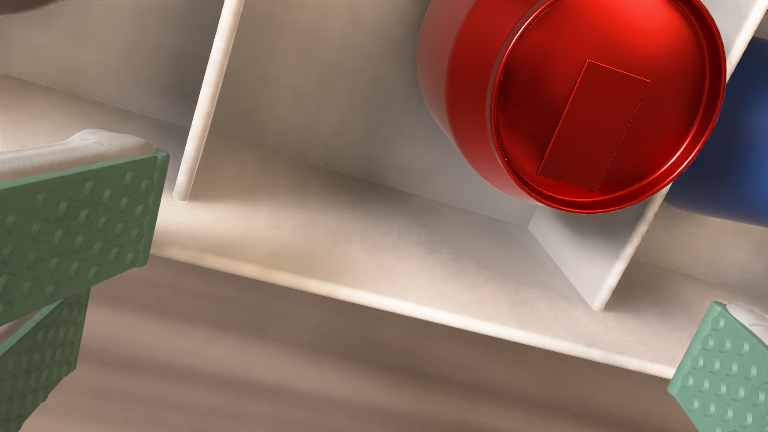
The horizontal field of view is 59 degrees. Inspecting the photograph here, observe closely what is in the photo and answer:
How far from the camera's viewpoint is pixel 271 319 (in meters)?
0.208

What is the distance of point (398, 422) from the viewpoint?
0.232 m

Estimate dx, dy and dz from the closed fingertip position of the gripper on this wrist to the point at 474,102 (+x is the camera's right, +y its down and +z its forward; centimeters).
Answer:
(1.7, -4.5, 0.4)

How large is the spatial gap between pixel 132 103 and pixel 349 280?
0.082 m

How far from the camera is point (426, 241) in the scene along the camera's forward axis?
0.164 metres

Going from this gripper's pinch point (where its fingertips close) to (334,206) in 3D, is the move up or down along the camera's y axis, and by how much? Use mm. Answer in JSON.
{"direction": "up", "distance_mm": 25}

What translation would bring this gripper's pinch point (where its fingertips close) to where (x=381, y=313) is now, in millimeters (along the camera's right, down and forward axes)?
(-1, 8, 86)

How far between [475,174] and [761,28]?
0.293 feet

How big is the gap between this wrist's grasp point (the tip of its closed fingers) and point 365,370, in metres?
0.098

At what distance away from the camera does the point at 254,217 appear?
0.142m

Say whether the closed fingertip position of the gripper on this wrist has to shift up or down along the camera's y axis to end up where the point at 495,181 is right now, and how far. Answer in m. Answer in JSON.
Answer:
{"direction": "up", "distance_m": 0.030}

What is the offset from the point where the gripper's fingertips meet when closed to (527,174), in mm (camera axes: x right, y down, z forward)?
(28, -31, 7)

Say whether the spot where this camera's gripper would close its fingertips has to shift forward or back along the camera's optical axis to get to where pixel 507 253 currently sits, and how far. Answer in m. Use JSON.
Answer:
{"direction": "forward", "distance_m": 0.050}

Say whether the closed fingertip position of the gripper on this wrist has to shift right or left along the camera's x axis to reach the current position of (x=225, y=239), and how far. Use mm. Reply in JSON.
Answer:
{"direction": "left", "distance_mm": 30}

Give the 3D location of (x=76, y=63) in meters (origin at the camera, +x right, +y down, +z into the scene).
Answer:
(-0.076, -0.038, 0.167)

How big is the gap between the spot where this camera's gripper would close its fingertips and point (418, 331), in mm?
93

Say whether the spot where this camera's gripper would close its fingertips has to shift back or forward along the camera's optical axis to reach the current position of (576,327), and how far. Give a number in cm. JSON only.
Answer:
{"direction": "forward", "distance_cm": 2.2}

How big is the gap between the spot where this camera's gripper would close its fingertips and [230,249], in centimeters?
3.3

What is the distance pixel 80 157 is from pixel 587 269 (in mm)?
122

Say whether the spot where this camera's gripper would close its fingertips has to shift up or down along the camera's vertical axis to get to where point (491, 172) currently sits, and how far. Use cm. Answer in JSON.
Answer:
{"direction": "up", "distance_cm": 3.2}
